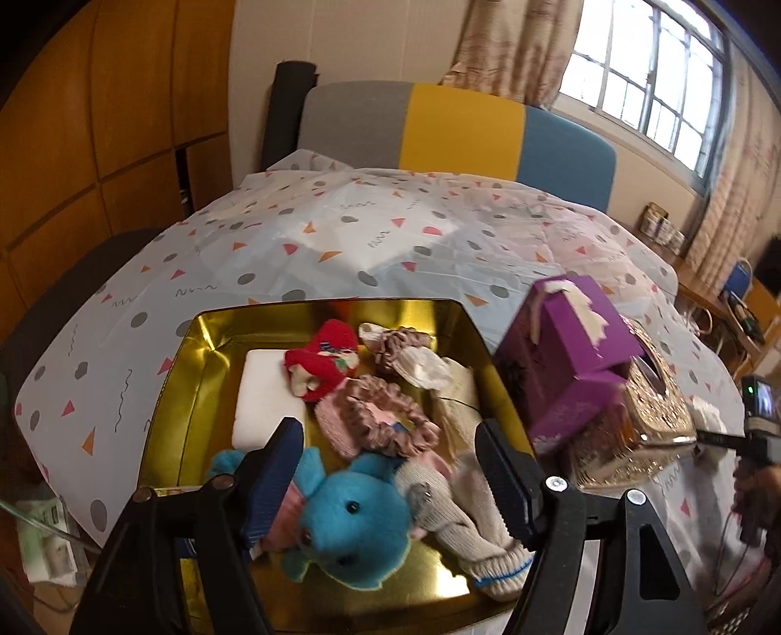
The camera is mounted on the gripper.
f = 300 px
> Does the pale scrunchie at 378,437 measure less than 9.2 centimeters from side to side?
Yes.
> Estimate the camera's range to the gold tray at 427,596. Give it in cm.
15.3 centimeters.
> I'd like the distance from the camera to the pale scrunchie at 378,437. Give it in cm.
18.6 centimeters.
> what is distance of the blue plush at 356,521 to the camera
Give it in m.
0.141 meters.
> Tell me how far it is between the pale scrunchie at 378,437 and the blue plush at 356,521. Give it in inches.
2.3 inches.
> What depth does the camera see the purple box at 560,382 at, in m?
0.177 meters.
